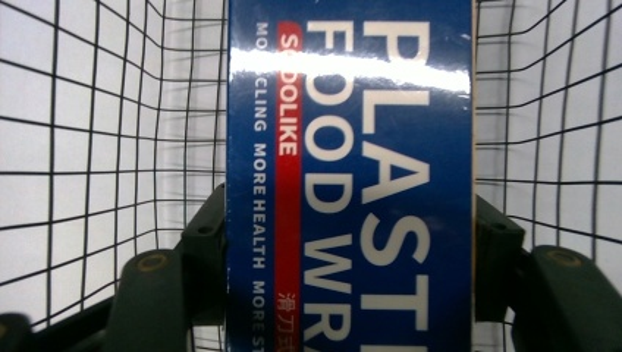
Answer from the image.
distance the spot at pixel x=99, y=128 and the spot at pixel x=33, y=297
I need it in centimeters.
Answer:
9.5 cm.
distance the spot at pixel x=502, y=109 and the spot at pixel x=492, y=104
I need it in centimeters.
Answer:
0.4 cm.
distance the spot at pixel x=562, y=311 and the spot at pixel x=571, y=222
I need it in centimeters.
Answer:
8.7 cm.
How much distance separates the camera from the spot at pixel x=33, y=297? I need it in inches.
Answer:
6.5 in.
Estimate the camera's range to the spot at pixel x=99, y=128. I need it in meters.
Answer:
0.156 m.
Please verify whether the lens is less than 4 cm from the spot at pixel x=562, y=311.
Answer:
Nope.
